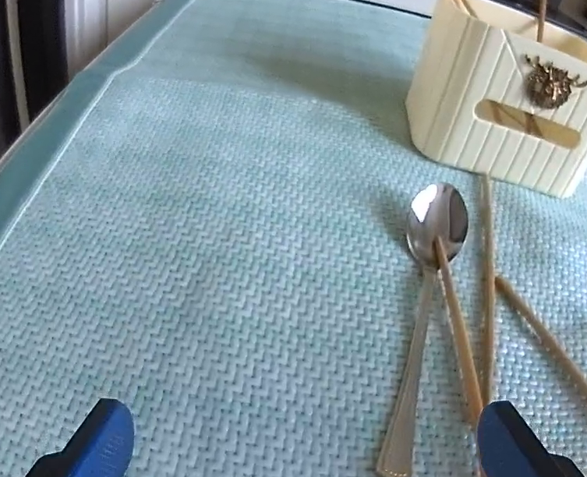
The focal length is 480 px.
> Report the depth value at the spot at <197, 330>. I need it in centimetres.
22.3 cm.
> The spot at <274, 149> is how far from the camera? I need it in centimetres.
35.5 cm.
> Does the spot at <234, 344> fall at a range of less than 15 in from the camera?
Yes.
